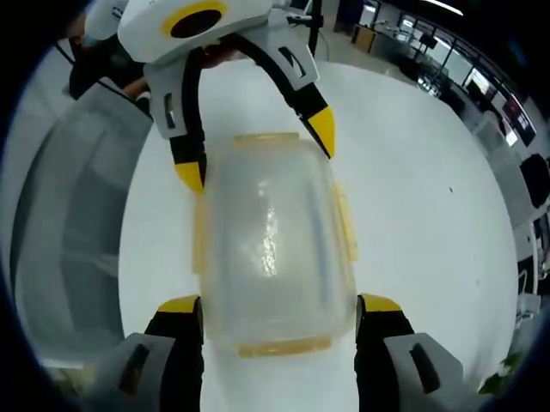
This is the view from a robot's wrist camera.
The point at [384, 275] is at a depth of 18.6cm.
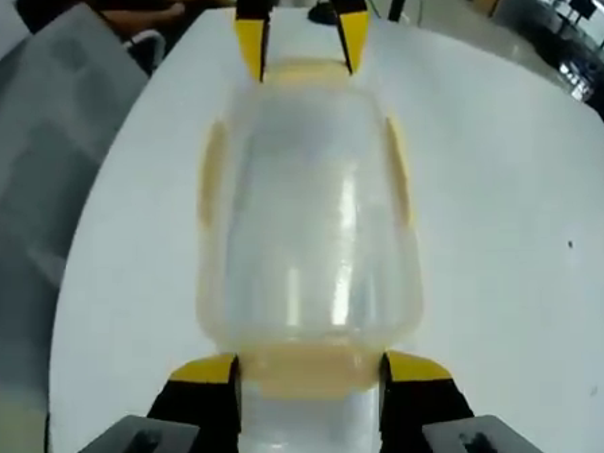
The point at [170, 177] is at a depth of 25.8cm.
